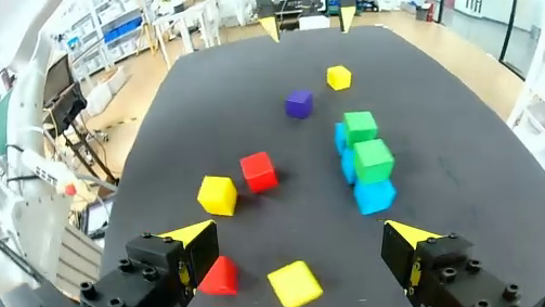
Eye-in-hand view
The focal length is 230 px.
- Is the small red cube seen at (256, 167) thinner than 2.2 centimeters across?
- No.
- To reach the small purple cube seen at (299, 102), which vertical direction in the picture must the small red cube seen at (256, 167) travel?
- Up.
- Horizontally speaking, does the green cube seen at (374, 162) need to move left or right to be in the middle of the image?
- Left.
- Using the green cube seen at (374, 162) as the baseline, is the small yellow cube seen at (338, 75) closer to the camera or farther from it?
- Farther.
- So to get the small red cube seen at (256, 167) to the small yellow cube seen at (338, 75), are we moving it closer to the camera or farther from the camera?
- Farther.
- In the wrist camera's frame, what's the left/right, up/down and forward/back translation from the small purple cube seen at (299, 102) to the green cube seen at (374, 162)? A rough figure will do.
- 7 centimeters to the right; 8 centimeters down; 12 centimeters back.
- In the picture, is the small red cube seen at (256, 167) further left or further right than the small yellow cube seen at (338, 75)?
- Left.
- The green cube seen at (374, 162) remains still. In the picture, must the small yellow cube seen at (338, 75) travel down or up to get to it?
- Down.
